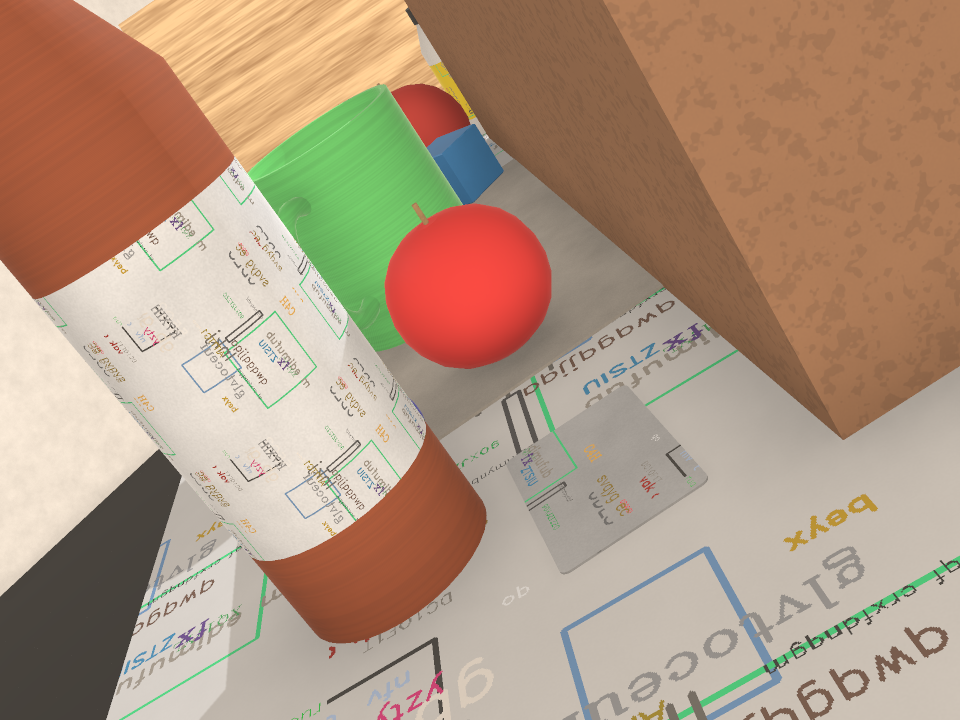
which nearer the cube at pixel x=466, y=162 vs the card at pixel x=602, y=477	card
the mug at pixel x=355, y=199 depth (from camera) (inches)	22
pixel x=394, y=153 or pixel x=338, y=525 farther away	pixel x=394, y=153
pixel x=295, y=74 distance from the cube at pixel x=466, y=162 (inches)	18
